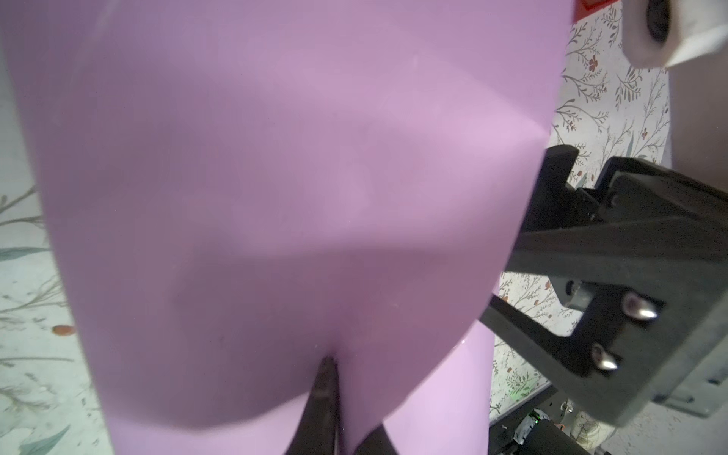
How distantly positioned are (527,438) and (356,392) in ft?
1.325

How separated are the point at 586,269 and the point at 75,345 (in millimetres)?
219

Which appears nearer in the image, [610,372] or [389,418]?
[610,372]

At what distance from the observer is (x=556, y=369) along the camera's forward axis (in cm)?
9.1

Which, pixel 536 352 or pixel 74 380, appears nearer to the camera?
pixel 536 352

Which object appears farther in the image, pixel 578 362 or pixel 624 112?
pixel 624 112

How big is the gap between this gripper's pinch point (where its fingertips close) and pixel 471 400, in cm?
9.2

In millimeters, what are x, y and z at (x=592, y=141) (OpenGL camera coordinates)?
(287, 89, -291)

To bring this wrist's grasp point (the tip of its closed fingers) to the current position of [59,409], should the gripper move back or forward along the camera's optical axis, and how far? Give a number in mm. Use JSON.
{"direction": "forward", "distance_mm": 36}

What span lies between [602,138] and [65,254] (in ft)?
1.559

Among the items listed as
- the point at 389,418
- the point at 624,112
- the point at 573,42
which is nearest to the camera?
the point at 389,418

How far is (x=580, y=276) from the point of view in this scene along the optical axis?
0.078m

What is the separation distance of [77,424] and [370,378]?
6.56 inches

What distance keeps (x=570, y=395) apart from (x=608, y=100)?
13.82 inches

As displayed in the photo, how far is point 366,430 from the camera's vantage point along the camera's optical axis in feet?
0.221

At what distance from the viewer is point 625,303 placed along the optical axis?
0.077 metres

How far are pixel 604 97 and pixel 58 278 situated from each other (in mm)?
483

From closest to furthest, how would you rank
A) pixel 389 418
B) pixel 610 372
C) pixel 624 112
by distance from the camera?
pixel 610 372 < pixel 389 418 < pixel 624 112

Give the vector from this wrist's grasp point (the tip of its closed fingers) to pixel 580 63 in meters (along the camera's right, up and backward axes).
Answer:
(0.239, 0.201, -0.159)

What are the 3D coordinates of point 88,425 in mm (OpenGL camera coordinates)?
(-138, -102, -138)

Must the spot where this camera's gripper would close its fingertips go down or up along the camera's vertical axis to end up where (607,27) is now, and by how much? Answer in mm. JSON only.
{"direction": "up", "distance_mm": 238}

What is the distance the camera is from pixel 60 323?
12.3 cm

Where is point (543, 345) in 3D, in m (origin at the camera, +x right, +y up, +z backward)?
(0.075, -0.042, -0.094)

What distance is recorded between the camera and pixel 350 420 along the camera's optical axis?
0.222 feet

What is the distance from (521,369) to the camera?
330mm

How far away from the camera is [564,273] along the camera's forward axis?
81 millimetres

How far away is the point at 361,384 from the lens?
0.081 metres
